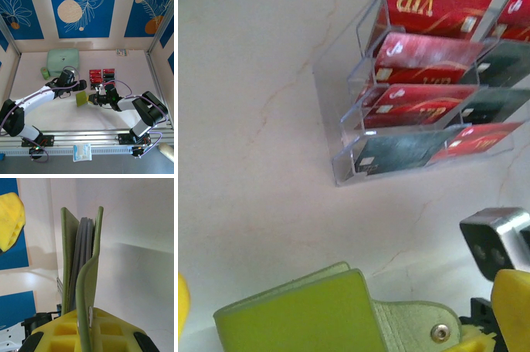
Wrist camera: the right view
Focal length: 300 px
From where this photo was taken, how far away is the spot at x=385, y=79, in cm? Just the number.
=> 19.9
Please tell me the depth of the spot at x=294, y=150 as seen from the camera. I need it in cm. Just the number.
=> 23.0
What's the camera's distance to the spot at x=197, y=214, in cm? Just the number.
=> 19.0
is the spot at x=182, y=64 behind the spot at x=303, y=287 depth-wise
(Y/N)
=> Y
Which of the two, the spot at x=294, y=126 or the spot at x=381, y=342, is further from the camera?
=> spot at x=294, y=126
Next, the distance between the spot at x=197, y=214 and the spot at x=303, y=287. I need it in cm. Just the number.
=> 9.4
